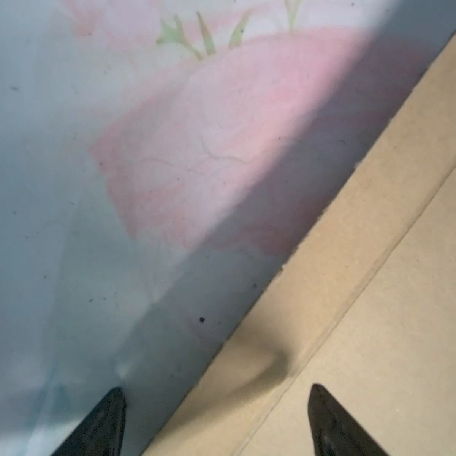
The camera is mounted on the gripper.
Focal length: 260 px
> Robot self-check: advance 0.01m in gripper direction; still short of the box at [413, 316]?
Yep.
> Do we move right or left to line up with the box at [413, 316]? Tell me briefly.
Right, as far as I can tell.
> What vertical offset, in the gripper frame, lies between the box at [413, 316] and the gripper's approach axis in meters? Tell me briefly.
A correction of 0.008m up.
